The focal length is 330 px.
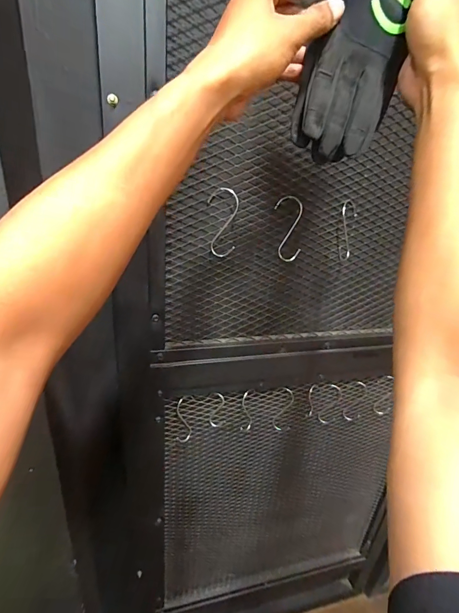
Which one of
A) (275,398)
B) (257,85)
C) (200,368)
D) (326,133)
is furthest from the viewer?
(275,398)

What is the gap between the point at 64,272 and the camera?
0.699ft

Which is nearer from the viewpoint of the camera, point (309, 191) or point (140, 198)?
point (140, 198)

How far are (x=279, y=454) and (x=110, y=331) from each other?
1.896ft

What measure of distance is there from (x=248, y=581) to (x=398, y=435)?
1215mm

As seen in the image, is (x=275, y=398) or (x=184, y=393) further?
(x=275, y=398)

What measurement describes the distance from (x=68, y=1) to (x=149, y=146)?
15.05 inches

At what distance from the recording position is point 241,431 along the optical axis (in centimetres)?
81.8

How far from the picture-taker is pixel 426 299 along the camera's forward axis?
24.9 cm

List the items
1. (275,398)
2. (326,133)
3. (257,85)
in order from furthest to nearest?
(275,398) > (326,133) > (257,85)

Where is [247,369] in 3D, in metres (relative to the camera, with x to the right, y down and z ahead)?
(0.040, 0.139, 0.722)

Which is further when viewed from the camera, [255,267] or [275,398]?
[275,398]

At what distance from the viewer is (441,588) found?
16.9 cm

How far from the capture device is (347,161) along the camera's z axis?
61.1 cm

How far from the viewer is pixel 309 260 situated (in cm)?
67.8

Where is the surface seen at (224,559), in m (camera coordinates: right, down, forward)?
(-0.016, 0.807, 1.051)

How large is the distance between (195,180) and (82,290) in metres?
0.382

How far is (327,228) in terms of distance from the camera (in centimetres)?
65.7

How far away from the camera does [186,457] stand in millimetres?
806

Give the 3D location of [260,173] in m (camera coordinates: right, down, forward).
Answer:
(0.054, -0.231, 0.573)

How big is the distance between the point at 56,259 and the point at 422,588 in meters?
0.278

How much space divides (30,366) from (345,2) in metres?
0.381

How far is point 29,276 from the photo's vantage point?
0.655ft
